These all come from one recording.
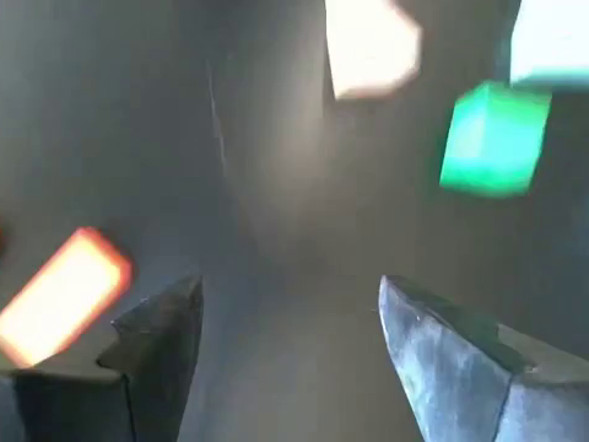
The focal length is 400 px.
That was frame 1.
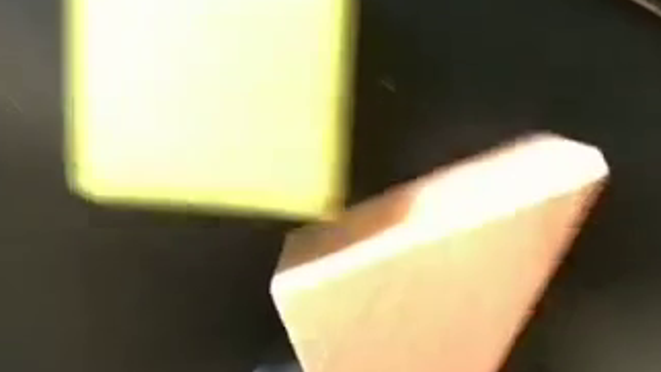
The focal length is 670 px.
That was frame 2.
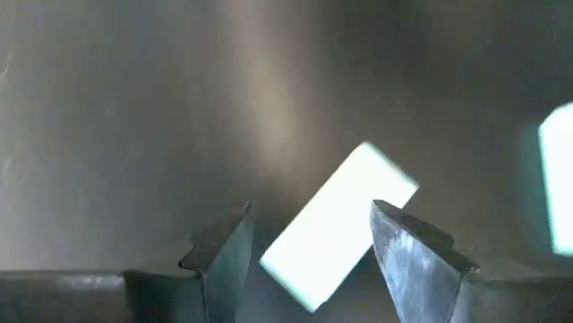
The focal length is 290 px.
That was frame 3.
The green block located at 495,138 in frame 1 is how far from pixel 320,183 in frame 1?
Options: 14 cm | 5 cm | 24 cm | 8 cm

8 cm

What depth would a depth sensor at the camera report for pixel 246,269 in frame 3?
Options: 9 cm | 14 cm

9 cm

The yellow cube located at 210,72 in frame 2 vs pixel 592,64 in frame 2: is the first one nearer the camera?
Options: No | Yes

Yes

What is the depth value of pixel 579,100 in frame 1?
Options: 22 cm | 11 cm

22 cm

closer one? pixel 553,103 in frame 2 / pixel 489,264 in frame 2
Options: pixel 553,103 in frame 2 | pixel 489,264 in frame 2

pixel 489,264 in frame 2

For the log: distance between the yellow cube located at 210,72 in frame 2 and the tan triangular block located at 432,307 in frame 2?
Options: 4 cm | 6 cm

4 cm

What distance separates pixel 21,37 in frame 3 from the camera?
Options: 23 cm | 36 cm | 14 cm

14 cm

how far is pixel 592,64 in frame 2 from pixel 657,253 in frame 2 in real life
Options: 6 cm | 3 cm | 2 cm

3 cm

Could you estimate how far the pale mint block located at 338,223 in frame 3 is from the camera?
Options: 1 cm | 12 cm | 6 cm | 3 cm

12 cm

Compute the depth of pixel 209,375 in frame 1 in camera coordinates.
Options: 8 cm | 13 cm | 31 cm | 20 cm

20 cm

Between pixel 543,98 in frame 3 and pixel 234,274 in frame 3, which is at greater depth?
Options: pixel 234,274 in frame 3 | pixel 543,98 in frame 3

pixel 543,98 in frame 3

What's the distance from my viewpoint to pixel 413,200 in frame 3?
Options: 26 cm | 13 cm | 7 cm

13 cm

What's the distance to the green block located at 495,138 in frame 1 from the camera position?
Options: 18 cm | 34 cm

18 cm

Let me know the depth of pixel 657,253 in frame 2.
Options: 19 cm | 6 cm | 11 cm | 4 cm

11 cm

